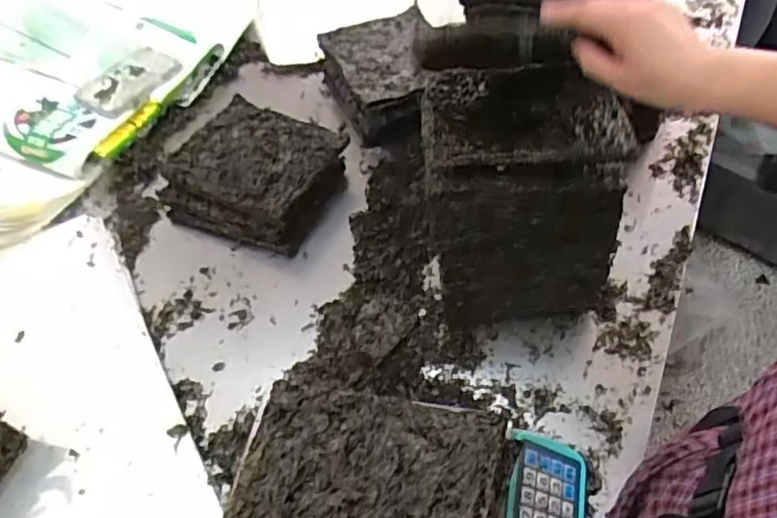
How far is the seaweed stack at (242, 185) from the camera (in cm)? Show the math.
Edge pixels: (169, 155), (322, 214)
True size ≈ 23.5 cm
Size in the image = √((322 - 169)² + (214 - 155)²) = 164 px
Focal length ≈ 590 px
Depth = focal length × true size / size in the image = 590 × 23.5 / 164 = 84.5 cm
